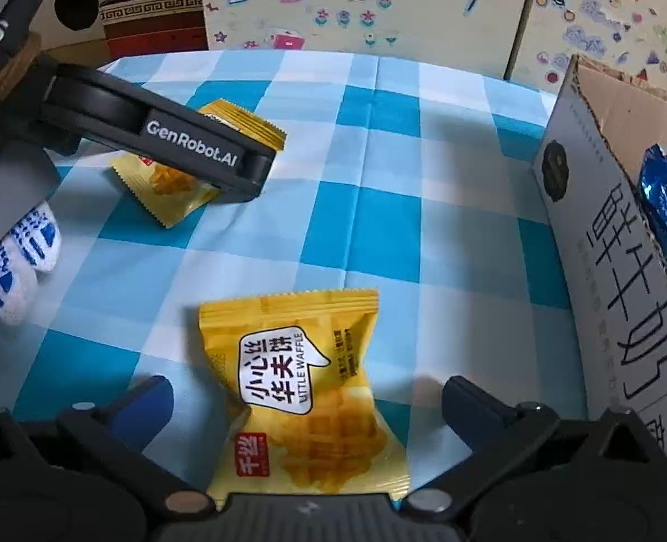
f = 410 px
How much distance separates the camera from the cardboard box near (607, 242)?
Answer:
Approx. 14.9 cm.
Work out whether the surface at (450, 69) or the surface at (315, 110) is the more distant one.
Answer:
The surface at (450, 69).
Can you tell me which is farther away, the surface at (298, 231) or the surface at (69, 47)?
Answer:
The surface at (69, 47).
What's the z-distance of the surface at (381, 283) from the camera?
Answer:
Approx. 18.0 cm.
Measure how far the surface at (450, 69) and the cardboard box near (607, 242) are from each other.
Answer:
Approx. 22.5 cm.
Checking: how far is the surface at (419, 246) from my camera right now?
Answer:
Approx. 19.4 cm.
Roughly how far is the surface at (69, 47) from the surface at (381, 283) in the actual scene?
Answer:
Approx. 101.9 cm.
